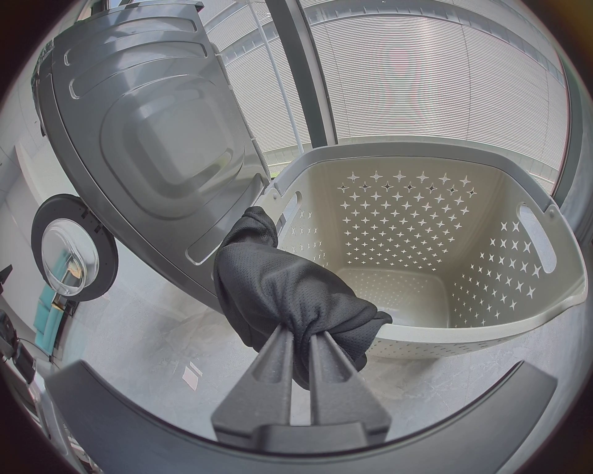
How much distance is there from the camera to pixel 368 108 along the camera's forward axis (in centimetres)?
51.8

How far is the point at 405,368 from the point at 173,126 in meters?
0.672

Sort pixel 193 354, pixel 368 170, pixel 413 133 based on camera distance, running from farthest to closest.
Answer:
pixel 413 133, pixel 193 354, pixel 368 170

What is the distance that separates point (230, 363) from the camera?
358mm

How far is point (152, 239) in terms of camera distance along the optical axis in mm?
208

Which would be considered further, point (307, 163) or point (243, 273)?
point (307, 163)

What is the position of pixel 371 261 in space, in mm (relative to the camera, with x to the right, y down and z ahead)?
(206, 69, 415)

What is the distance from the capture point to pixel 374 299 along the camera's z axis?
15.22 inches

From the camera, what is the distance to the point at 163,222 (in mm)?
224

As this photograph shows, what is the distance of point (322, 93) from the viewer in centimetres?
49.9

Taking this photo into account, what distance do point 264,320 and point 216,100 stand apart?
0.426 meters

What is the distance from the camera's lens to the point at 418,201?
24.6 cm

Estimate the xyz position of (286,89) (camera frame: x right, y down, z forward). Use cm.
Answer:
(-4.5, -62.4, 52.9)

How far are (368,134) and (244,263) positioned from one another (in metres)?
0.773

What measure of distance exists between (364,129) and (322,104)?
0.217 meters

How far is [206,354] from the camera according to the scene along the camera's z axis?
15.35 inches

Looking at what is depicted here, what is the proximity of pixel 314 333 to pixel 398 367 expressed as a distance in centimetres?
37.3

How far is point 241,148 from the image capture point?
0.360 m

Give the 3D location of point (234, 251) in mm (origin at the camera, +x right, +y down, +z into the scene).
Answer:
(-45, 11, 111)

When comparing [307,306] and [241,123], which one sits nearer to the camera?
[307,306]

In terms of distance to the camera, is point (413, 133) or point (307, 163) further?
point (413, 133)

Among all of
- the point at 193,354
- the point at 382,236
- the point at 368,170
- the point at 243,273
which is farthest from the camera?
the point at 193,354

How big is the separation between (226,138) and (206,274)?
30.9 cm
